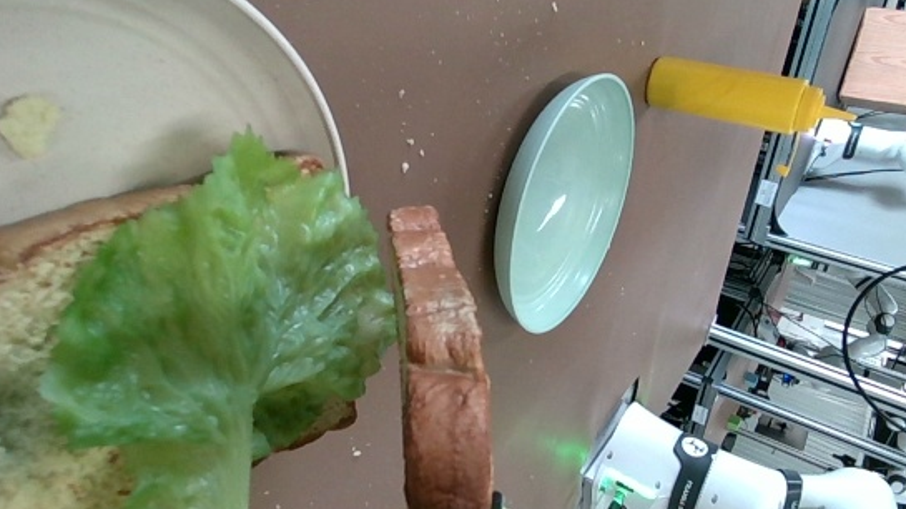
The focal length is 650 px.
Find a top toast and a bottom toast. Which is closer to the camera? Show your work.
Top toast: at (444, 396), depth: about 12.8 cm
Bottom toast: at (19, 446), depth: about 18.2 cm
Comparison: 12.8 < 18.2
Closer: top toast
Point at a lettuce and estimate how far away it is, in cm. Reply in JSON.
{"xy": [211, 361], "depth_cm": 19.8}
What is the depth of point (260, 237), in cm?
20.2
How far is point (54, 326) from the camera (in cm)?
18.3
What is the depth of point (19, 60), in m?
0.170
